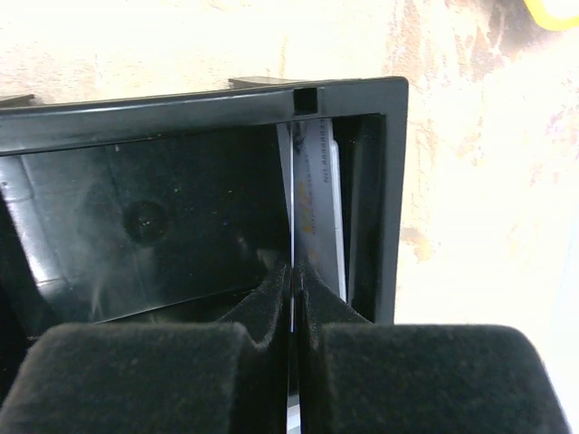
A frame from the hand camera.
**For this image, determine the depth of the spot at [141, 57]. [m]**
About 0.15m.

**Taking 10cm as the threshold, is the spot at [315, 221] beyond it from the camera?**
yes

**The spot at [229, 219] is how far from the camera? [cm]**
18cm or so.

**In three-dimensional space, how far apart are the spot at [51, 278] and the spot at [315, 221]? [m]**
I get 0.13m.

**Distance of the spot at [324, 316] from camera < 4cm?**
no

